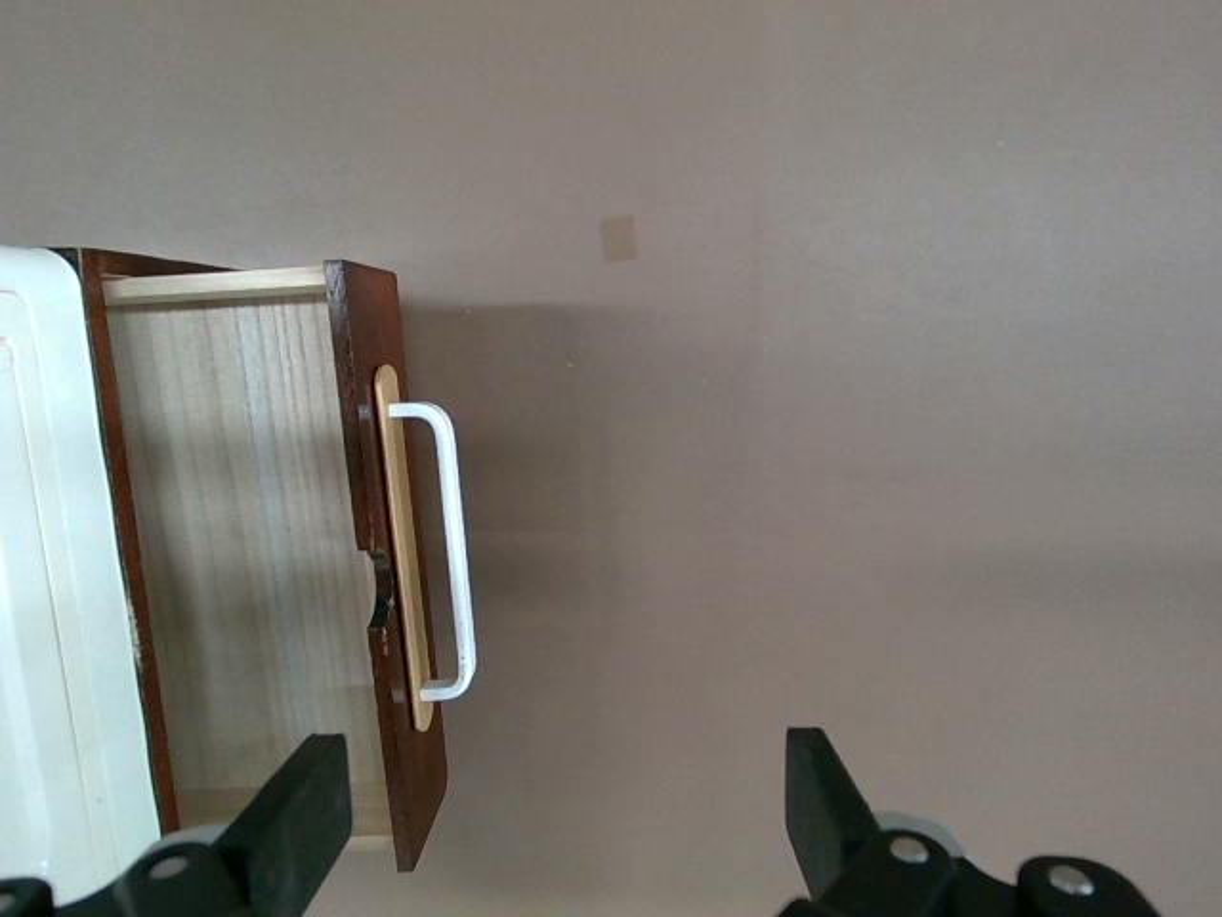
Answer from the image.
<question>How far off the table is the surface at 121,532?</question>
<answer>Measured up from the table, the surface at 121,532 is at 7.8in.</answer>
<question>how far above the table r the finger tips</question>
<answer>The fingertips are 14.9in off the table.</answer>
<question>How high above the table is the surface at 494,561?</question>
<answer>Relative to the table, the height of the surface at 494,561 is 0.0in.</answer>
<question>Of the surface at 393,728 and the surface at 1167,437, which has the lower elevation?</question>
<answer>Of the surface at 393,728 and the surface at 1167,437, the surface at 1167,437 is lower.</answer>
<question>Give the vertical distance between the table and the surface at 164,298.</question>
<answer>Relative to the table, the height of the surface at 164,298 is 6.0in.</answer>
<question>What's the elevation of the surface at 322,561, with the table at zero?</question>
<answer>Relative to the table, the height of the surface at 322,561 is 5.1in.</answer>
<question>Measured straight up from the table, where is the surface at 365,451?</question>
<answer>Relative to the table, the height of the surface at 365,451 is 6.9in.</answer>
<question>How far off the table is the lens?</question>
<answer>The lens's height over the table is 20.7in.</answer>
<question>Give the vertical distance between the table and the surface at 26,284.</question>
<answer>The surface at 26,284 is 8.8in above the table.</answer>
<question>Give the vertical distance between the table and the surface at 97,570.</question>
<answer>Relative to the table, the height of the surface at 97,570 is 8.5in.</answer>
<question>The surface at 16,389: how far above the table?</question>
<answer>Measured up from the table, the surface at 16,389 is at 9.4in.</answer>
